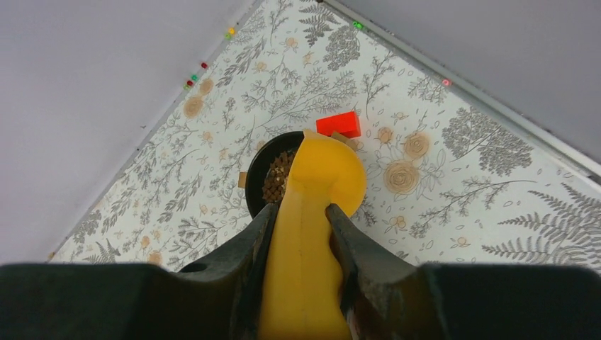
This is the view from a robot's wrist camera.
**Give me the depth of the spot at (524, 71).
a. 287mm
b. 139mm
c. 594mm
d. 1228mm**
a. 287mm

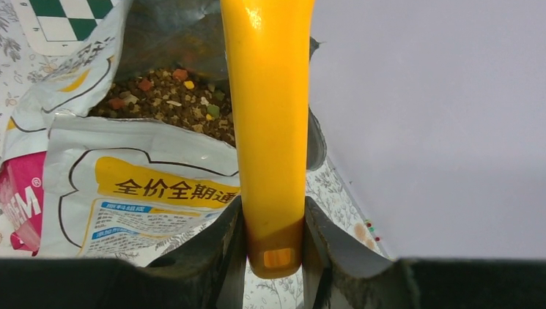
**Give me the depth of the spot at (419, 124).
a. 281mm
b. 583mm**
b. 583mm

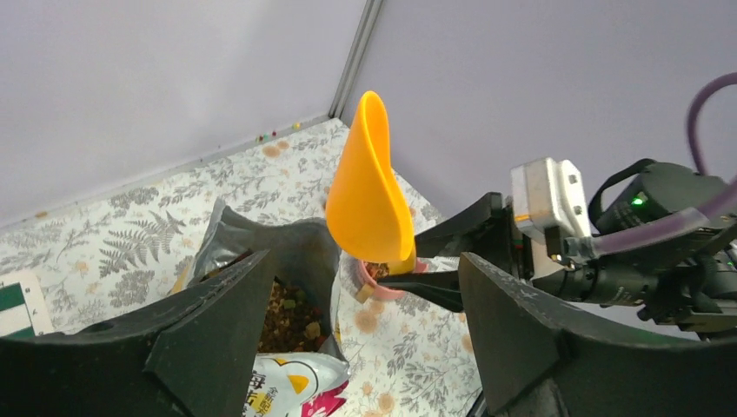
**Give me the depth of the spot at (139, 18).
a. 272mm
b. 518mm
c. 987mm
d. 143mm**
b. 518mm

